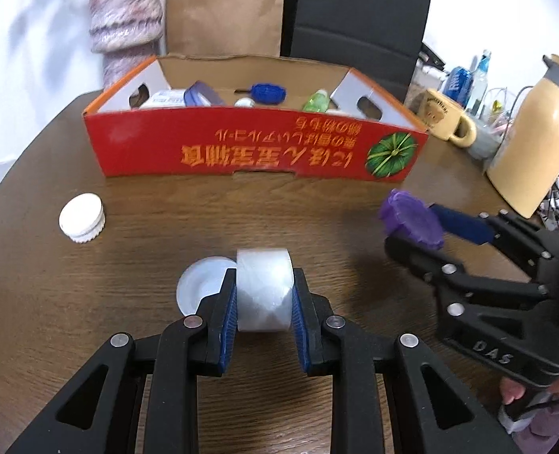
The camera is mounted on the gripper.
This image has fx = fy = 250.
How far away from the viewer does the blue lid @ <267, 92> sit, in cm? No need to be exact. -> about 31cm
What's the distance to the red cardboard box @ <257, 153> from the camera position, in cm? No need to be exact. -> about 20cm
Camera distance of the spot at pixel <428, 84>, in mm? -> about 385mm
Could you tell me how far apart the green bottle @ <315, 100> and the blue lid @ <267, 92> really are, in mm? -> about 74mm
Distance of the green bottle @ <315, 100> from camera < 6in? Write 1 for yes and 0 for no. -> 0
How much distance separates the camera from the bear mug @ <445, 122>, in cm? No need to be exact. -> about 37cm
